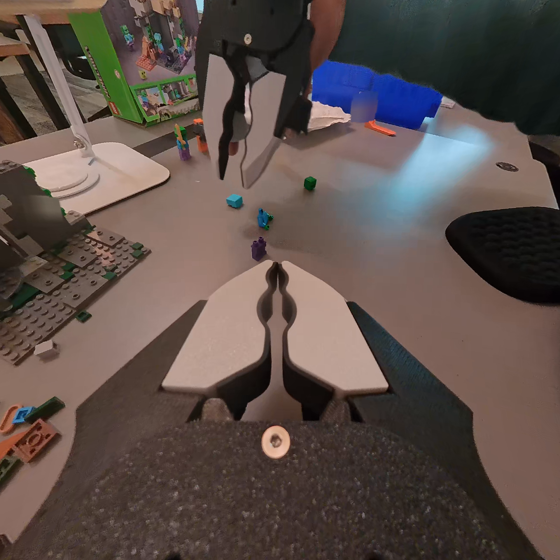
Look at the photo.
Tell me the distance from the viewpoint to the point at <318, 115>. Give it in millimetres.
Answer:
The z-distance from the camera to the point at <318, 115> is 441 millimetres.
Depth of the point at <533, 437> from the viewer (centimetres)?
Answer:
The range from the camera to the point at <533, 437> is 15.5 centimetres.
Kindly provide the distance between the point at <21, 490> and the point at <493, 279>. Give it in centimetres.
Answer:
The 3D distance between the point at <21, 490> and the point at <493, 279> comes to 38.5 centimetres.
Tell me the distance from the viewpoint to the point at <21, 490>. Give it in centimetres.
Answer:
From where the picture was taken, the point at <21, 490> is about 12.5 centimetres away.
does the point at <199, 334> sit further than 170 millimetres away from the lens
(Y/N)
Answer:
N.
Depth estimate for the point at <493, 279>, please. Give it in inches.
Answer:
Seen from the camera, the point at <493, 279> lies at a depth of 9.2 inches.
